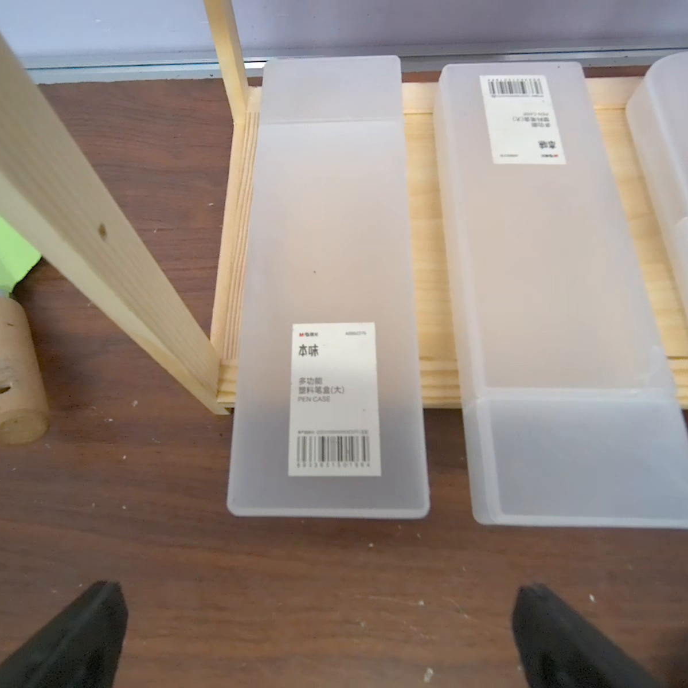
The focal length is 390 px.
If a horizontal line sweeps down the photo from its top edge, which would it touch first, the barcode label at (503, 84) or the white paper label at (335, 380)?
the barcode label
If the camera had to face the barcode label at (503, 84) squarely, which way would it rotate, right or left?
right
